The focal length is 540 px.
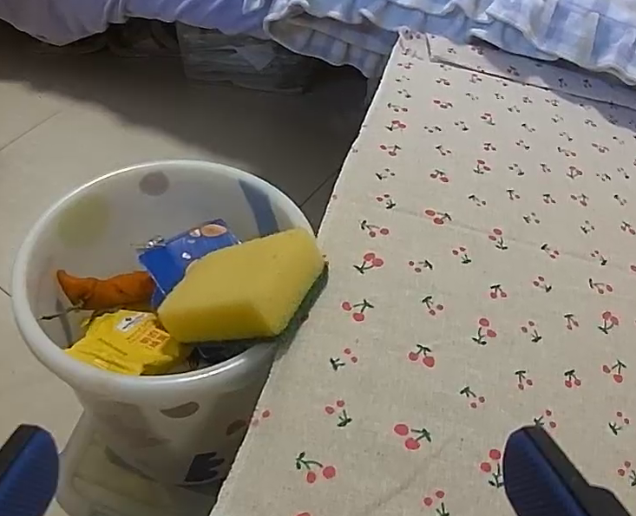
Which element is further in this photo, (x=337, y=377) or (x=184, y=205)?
(x=184, y=205)

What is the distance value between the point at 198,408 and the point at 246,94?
89.0 cm

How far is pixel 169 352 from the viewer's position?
304mm

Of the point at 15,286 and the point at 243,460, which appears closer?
the point at 243,460

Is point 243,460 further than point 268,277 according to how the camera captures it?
No

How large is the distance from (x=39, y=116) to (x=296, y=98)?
0.541 meters

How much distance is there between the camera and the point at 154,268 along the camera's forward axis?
0.333 metres

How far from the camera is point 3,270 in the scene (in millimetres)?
681

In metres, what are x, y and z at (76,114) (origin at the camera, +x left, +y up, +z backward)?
(0.488, 0.299, -0.987)

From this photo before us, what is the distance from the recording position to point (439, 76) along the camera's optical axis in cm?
48.6

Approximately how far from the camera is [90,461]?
383mm

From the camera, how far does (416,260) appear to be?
308 mm

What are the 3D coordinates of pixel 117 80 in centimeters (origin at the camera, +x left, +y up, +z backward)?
(44.2, 40.4, -109.0)

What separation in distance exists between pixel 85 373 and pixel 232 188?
0.174 m

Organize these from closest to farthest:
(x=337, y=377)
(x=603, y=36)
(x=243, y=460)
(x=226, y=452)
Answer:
1. (x=243, y=460)
2. (x=337, y=377)
3. (x=226, y=452)
4. (x=603, y=36)

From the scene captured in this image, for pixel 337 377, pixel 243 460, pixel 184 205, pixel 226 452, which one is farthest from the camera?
pixel 184 205

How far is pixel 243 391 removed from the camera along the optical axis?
276 millimetres

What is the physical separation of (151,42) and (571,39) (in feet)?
3.251

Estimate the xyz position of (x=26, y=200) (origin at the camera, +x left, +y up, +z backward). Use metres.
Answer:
(0.483, 0.101, -0.793)

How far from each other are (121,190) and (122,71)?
91.3 cm

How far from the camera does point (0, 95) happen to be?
1055mm

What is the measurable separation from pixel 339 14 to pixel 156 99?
578 mm

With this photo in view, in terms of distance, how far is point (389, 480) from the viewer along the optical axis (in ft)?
0.699
